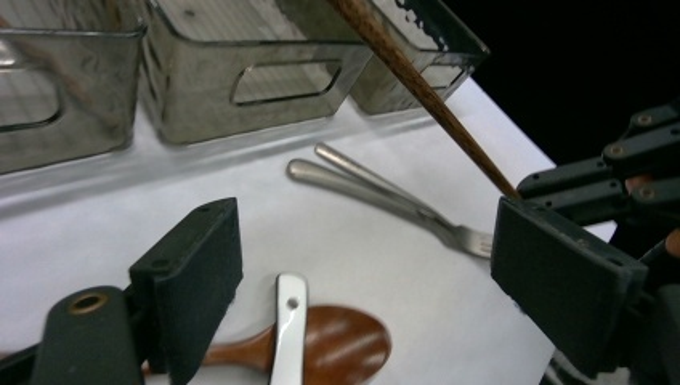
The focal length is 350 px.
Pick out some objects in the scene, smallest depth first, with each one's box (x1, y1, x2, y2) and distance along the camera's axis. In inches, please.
clear plastic basket: [0, 0, 146, 173]; 5.3 in
brown wooden spoon: [204, 305, 391, 385]; 6.8 in
clear plastic basket: [143, 0, 372, 144]; 6.9 in
white handled utensil: [269, 273, 308, 385]; 7.1 in
silver metal fork: [287, 143, 494, 258]; 10.5 in
clear plastic basket: [351, 0, 489, 114]; 16.1 in

